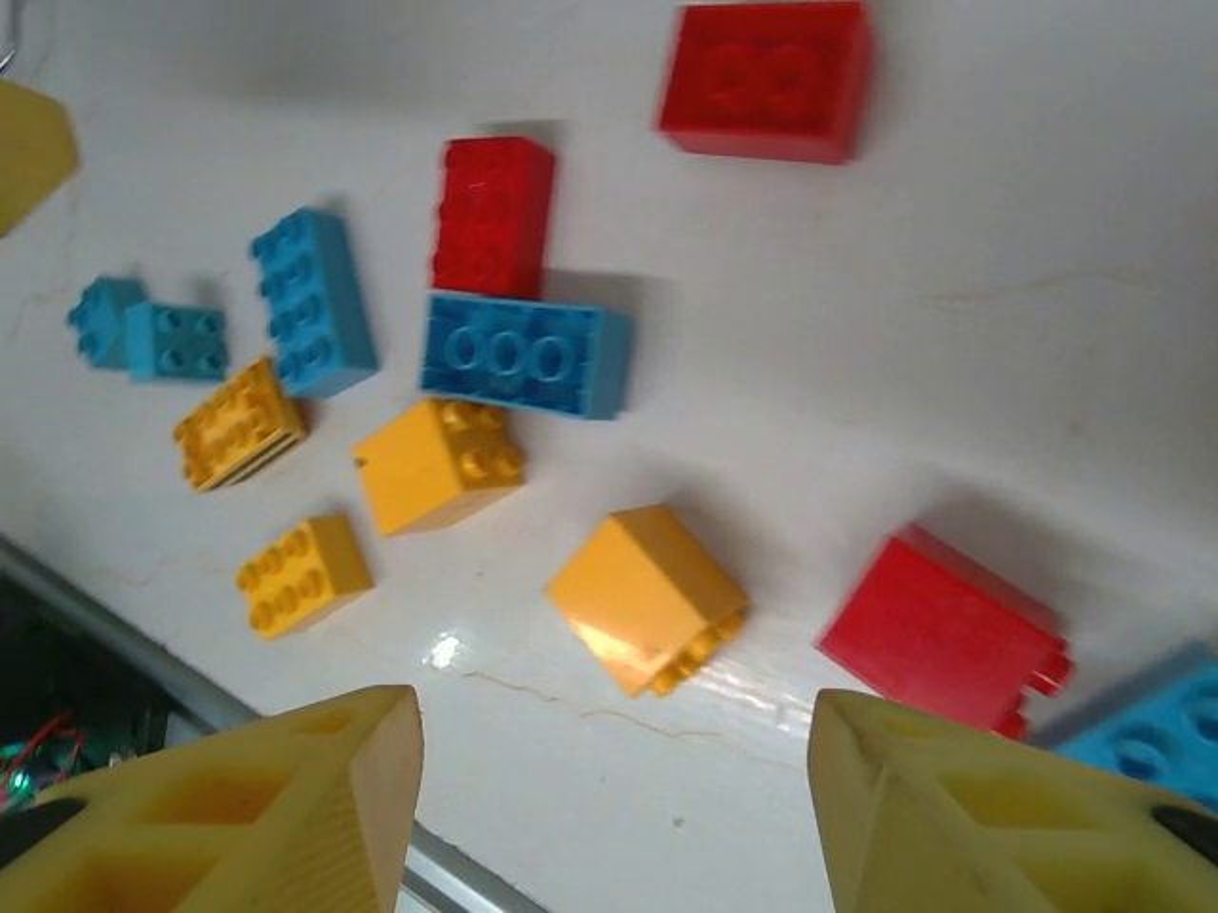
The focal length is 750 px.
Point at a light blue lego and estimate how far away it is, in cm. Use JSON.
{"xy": [311, 286], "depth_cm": 26.9}
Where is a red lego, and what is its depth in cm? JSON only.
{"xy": [767, 77], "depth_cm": 18.3}
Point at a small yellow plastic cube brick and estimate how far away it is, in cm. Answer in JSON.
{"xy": [644, 594], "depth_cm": 19.1}
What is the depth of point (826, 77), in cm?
17.6
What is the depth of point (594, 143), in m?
0.231
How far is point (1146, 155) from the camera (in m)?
0.163
